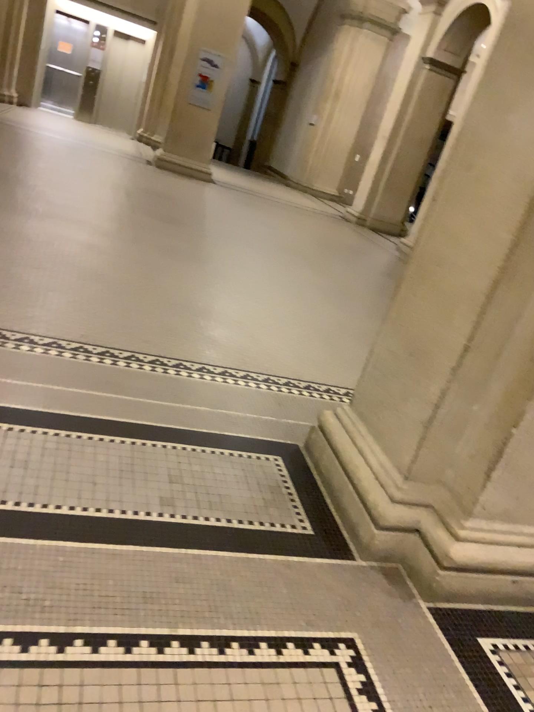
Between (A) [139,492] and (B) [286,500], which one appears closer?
(A) [139,492]

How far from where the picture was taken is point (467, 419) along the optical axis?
199 cm

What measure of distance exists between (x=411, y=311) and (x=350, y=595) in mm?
991

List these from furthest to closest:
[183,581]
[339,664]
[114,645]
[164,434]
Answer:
[164,434] > [183,581] > [339,664] > [114,645]

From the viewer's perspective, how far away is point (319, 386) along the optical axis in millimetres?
3279

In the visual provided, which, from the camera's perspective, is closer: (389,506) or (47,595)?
(47,595)

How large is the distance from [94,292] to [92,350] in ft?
2.97

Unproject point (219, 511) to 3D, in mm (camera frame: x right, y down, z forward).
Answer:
(-162, 571, 2070)

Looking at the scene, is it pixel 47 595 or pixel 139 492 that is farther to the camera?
pixel 139 492

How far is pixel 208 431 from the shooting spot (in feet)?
8.36

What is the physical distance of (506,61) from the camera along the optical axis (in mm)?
1877

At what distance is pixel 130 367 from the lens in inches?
114

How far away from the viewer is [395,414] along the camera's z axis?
2164mm

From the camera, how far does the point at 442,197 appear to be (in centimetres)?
206

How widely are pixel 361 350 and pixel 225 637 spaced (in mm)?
2873

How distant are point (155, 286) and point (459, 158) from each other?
2637 mm

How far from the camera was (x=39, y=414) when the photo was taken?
7.52 feet

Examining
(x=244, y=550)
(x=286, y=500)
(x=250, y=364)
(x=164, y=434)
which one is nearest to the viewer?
(x=244, y=550)

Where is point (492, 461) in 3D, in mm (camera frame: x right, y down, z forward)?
(738, 370, 1934)

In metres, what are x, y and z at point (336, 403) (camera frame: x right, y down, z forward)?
(0.32, 0.25, 2.70)

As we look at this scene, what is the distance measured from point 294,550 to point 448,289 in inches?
39.6

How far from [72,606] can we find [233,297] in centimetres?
314

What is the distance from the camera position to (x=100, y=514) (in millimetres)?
1858
